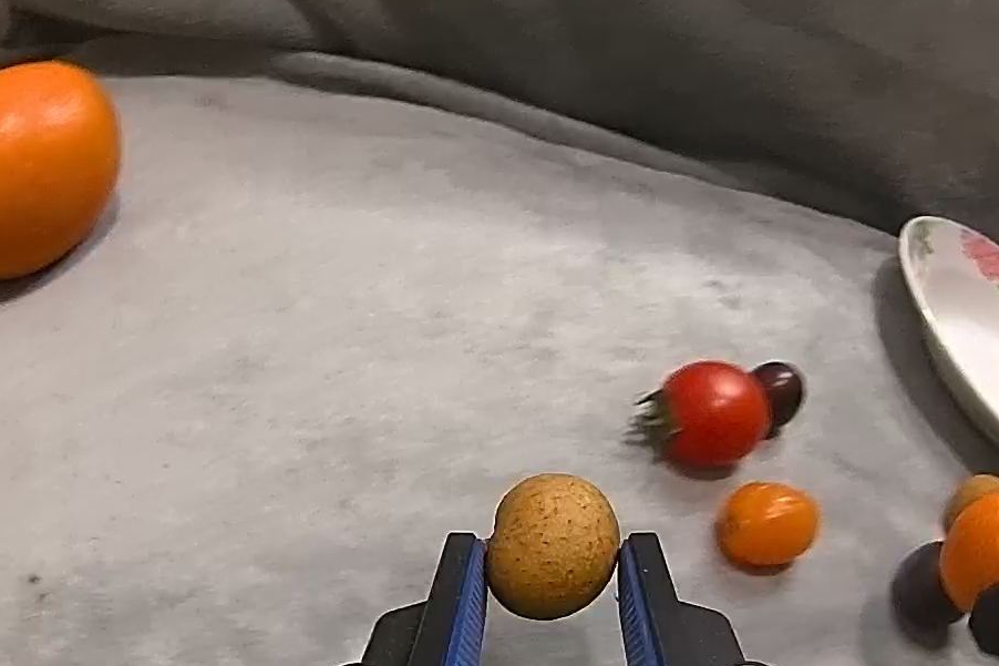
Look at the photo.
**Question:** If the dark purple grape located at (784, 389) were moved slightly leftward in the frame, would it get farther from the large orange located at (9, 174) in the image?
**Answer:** no

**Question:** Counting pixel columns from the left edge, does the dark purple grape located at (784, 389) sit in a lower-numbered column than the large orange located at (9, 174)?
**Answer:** no

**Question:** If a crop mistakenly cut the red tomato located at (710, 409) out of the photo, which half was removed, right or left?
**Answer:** right

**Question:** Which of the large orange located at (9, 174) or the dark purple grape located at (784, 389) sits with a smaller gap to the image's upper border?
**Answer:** the large orange

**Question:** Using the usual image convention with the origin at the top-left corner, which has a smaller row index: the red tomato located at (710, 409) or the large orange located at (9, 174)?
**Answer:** the large orange

